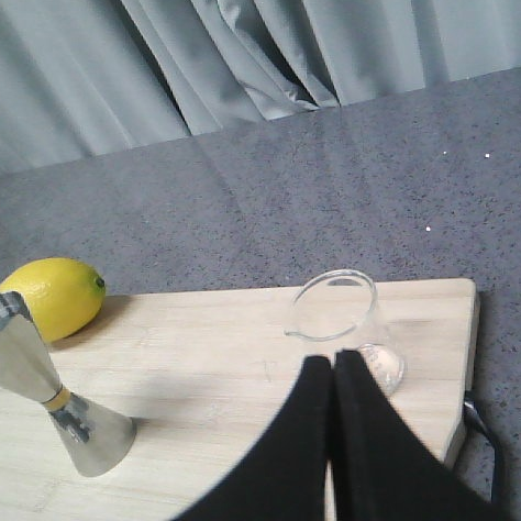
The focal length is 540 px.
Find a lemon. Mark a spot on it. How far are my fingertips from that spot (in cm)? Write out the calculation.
Where the fingertips would meet: pixel (341, 391), depth ≈ 11.7 cm
Lemon: pixel (62, 289), depth ≈ 40.8 cm
Forward = object depth - fingertip depth = 40.8 - 11.7 = 29.1 cm
Right of the fingertips ≈ -20.9 cm
Down from the fingertips ≈ 0.1 cm
Straight-line distance = √(forward² + right² + down²) = √(29.1² + (-20.9)² + 0.1²) = 35.8 cm
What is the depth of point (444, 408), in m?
0.278
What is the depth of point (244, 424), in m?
0.315
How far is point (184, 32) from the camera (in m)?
0.647
